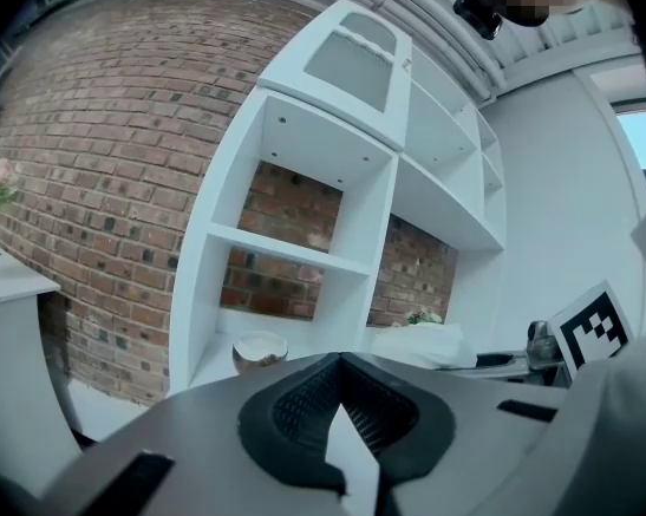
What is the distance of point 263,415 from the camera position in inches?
1.82

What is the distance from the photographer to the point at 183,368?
192 millimetres

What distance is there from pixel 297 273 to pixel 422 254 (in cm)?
60.1

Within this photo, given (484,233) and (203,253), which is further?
(484,233)

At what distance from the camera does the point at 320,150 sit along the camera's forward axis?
358mm

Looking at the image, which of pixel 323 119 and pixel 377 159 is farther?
pixel 377 159

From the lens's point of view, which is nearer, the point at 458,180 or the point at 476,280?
the point at 458,180

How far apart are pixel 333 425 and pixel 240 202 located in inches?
17.95

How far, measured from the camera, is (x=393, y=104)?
0.304 meters

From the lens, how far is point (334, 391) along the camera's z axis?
90 millimetres

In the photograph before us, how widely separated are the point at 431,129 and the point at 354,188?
1.375ft

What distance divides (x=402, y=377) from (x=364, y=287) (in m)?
0.232

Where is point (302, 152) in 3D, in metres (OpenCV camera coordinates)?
(-0.049, -0.241, 0.380)

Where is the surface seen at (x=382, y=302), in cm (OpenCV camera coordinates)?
(24.2, 18.5, 69.3)

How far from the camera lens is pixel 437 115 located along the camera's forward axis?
0.434 meters

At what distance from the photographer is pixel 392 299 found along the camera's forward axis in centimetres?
71.5

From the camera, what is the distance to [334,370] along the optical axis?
9.2 cm
